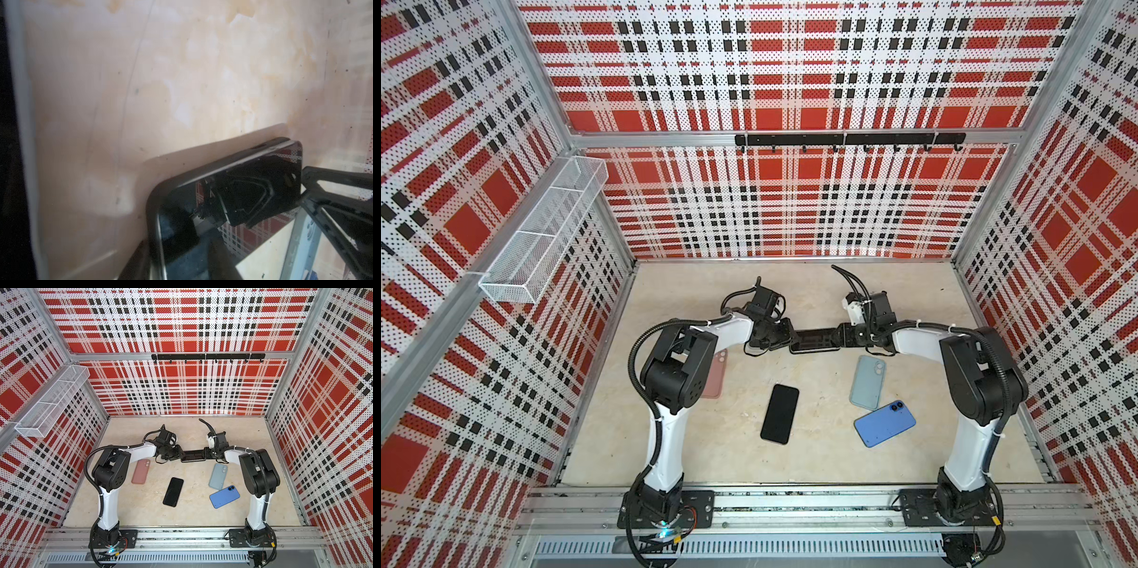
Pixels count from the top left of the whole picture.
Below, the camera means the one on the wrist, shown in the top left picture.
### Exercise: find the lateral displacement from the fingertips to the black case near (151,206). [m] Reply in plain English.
That's 0.014 metres to the left.

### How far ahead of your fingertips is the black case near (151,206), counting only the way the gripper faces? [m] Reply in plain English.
Approximately 0.007 metres.

